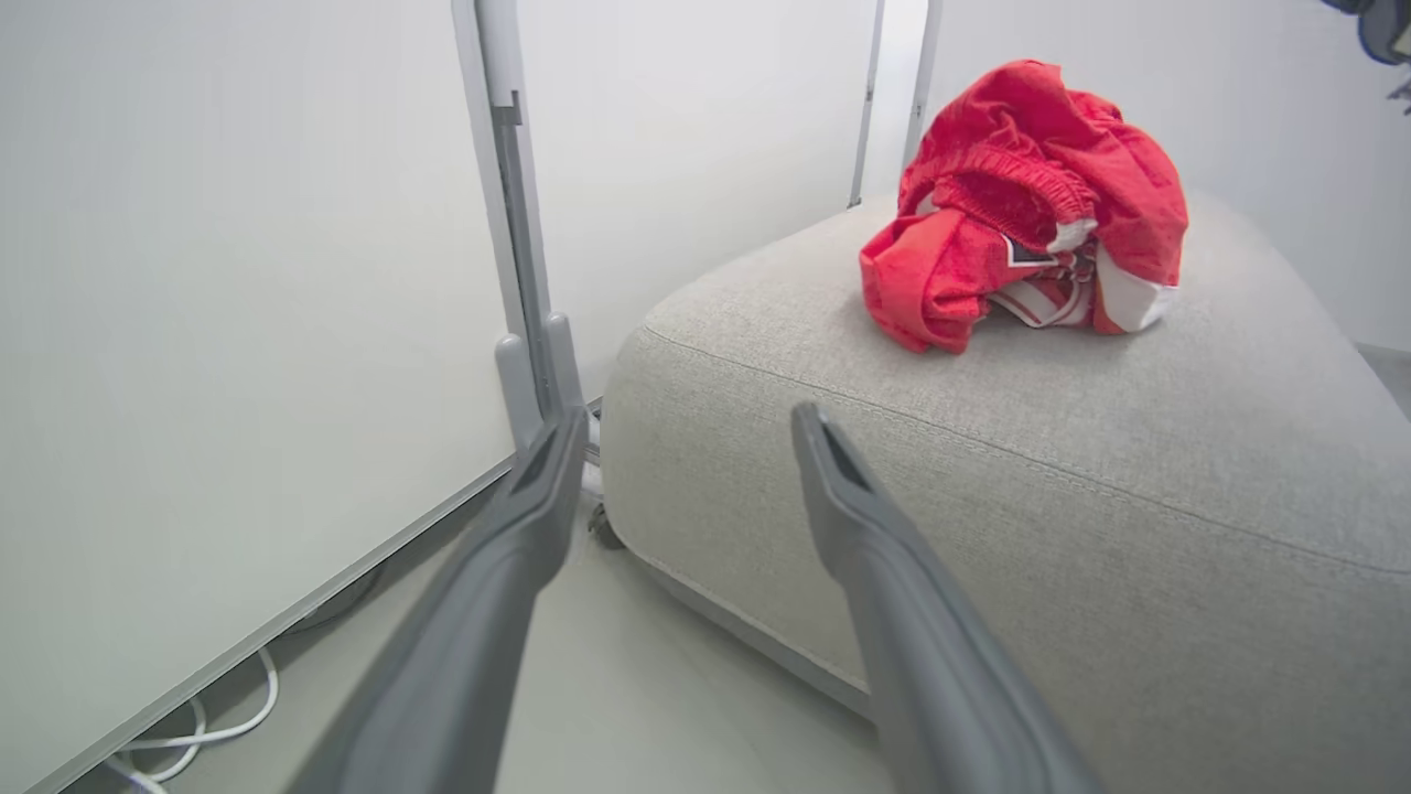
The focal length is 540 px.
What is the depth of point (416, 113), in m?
0.493
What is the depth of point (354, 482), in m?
0.535
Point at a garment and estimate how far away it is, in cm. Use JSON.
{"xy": [1036, 227], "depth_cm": 32.2}
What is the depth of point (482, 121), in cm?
55.3
